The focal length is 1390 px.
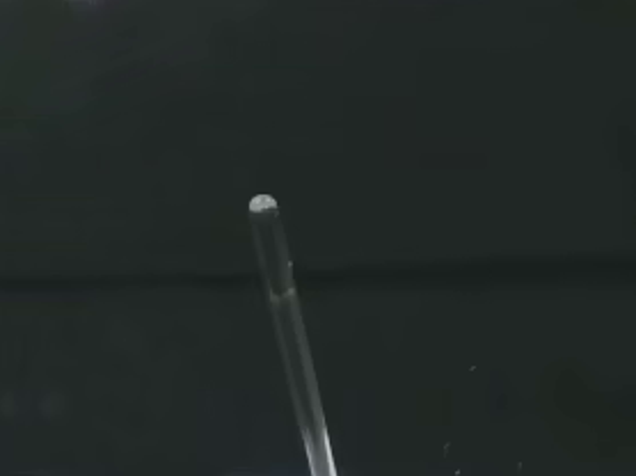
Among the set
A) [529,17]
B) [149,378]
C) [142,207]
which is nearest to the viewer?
[149,378]

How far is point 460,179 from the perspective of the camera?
0.79 m

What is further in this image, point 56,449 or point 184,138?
point 184,138

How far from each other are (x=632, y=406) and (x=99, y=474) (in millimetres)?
250

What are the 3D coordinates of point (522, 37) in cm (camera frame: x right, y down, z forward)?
(13.2, -12.9, 89.9)

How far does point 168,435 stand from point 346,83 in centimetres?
30.0

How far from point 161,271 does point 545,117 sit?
25.3 cm

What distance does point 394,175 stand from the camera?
2.617 ft

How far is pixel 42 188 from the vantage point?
0.80 metres

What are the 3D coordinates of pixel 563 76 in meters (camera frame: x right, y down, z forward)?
(0.152, -0.100, 0.864)

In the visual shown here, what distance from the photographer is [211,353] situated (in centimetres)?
69.4

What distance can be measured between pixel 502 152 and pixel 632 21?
0.17 metres

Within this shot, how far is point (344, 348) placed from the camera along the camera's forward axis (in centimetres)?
69.1

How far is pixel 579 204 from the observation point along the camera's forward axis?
2.523 feet

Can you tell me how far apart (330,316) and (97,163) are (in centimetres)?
19.1

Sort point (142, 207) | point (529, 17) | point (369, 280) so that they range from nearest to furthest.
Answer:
1. point (369, 280)
2. point (142, 207)
3. point (529, 17)

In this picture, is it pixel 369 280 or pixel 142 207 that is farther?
pixel 142 207

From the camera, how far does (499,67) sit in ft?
2.87

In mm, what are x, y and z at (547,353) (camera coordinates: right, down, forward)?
(113, 57, 683)

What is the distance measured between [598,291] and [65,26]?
1.358 feet

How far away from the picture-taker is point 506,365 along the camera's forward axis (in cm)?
67.8

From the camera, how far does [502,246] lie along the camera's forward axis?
746mm

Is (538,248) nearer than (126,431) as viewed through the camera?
No
